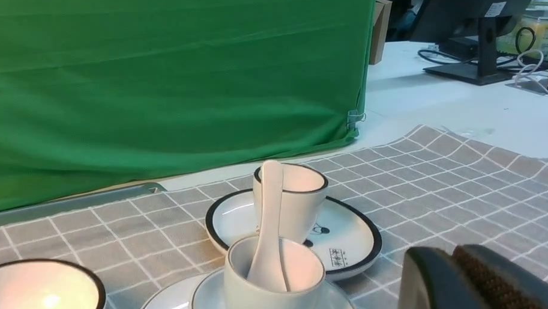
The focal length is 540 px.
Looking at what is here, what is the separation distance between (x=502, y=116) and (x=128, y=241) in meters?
0.894

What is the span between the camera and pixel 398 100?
1.229m

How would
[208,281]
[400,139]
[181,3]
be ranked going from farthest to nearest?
[400,139] > [181,3] > [208,281]

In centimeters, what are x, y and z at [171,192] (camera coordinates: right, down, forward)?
(-13.1, 4.8, 68.3)

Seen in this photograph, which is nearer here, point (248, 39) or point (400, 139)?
point (248, 39)

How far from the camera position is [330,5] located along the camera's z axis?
2.667 feet

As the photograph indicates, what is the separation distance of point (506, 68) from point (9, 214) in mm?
1372

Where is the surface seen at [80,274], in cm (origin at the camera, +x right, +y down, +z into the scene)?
(-15.3, 9.5, 42.4)

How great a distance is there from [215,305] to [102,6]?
0.366m

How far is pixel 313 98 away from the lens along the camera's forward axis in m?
0.858

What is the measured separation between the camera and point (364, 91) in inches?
37.00

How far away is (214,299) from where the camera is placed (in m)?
0.444

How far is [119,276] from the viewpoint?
511 mm

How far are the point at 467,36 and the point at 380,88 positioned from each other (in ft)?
1.228

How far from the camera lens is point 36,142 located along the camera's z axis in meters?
0.602

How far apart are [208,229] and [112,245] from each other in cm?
10.1

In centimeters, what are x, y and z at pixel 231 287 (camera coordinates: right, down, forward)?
(-3.0, 9.5, 38.5)

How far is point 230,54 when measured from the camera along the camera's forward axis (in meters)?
0.732

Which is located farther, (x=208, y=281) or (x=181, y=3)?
(x=181, y=3)

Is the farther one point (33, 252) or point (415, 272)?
point (33, 252)

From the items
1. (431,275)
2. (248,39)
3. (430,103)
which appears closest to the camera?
(431,275)

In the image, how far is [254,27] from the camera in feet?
2.434

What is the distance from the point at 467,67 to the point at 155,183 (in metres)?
1.137
